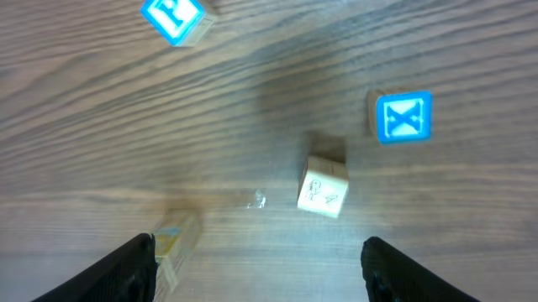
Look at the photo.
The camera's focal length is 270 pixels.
From this photo, how wide is the pale wooden cube at pixel x=324, y=187?
About 3.2 cm

